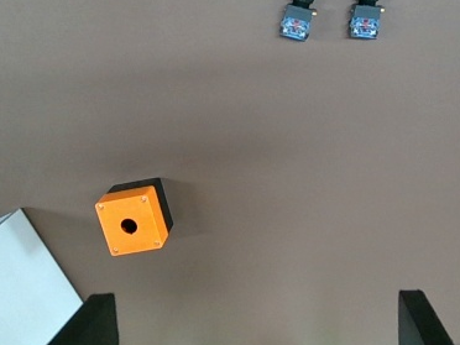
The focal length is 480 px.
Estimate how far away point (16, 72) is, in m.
0.640
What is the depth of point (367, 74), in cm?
63.4
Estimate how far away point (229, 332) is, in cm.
74.5
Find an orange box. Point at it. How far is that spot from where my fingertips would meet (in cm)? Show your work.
Where the fingertips would meet: pixel (258, 299), depth ≈ 16.4 cm
Orange box: pixel (134, 215), depth ≈ 62.4 cm
Forward = object depth - fingertip depth = 62.4 - 16.4 = 46.0 cm
Right of the fingertips ≈ -19.2 cm
Down from the fingertips ≈ 5.8 cm
Total distance = √(forward² + right² + down²) = √(46.0² + (-19.2)² + 5.8²) = 50.2 cm
